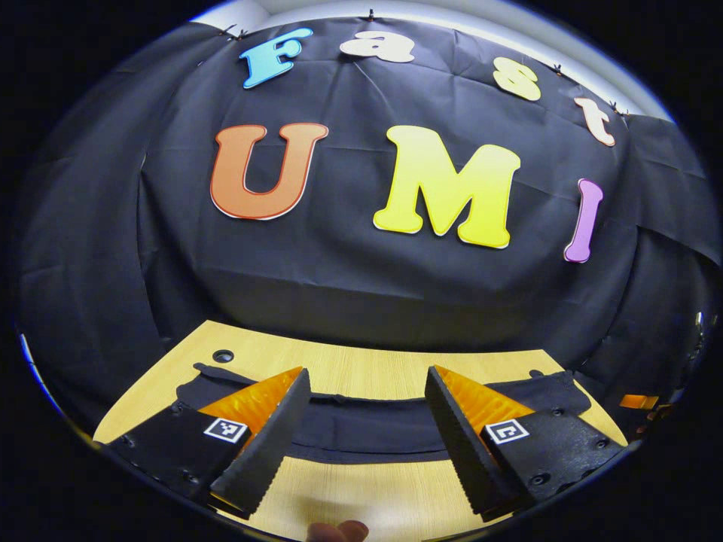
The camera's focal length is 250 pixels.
distance camera the surface at [190, 256] 55.2cm
i need the depth for the surface at [526, 332] 59.4cm
the depth at the surface at [520, 126]? 44.3cm
From where the camera is, is the surface at [226, 415] the more distant one compared to the surface at [539, 225]? no
If I'm looking through this camera, how far away is the surface at [389, 167]? 50.1cm
Give the depth of the surface at [536, 284] relative to the camera. 54.4cm
